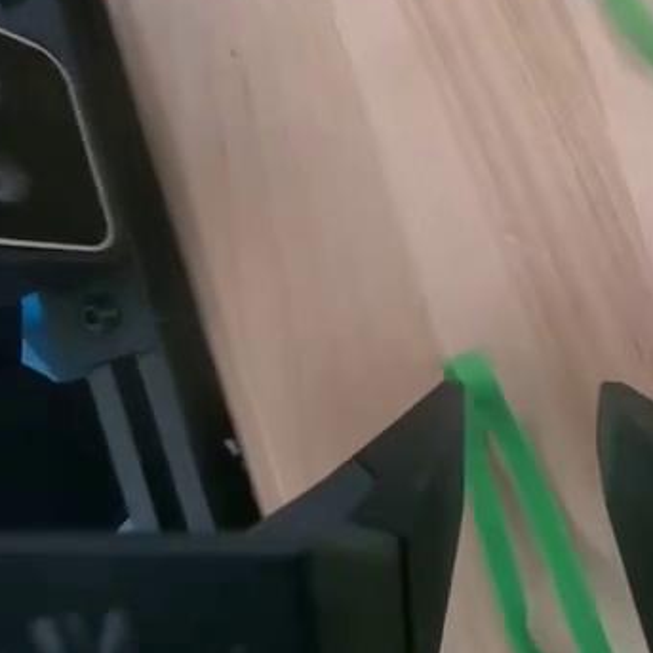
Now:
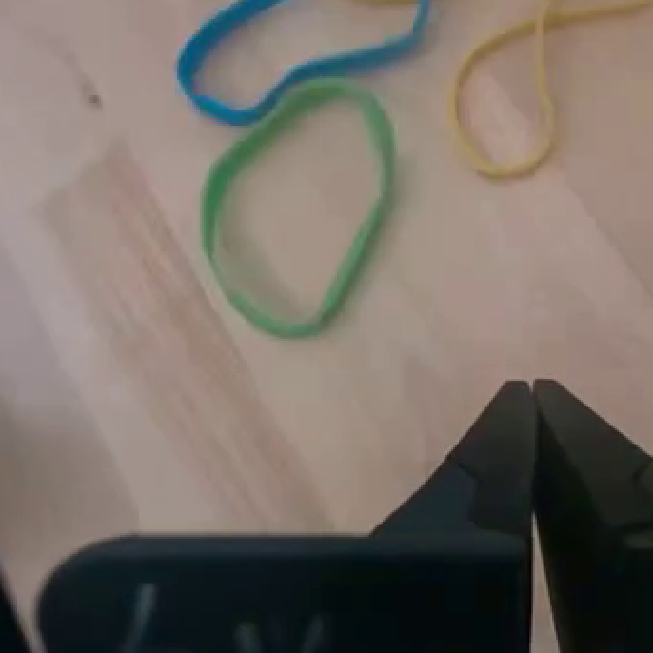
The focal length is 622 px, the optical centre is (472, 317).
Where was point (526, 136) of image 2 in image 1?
out of view
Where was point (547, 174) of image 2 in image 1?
out of view
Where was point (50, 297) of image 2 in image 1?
out of view
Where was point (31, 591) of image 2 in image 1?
[247, 314]
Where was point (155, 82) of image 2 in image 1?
out of view
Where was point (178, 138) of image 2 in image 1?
out of view
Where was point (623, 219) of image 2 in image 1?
out of view
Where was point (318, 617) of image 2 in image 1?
on the gripper
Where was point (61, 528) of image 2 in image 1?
[302, 248]
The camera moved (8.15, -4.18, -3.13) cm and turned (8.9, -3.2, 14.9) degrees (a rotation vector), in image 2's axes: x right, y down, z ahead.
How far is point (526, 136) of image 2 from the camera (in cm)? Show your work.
In image 1: out of view, so can't triangulate
Estimated depth ≈ 15.1 cm
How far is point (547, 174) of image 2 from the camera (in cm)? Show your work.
In image 1: out of view, so can't triangulate
Estimated depth ≈ 15.0 cm
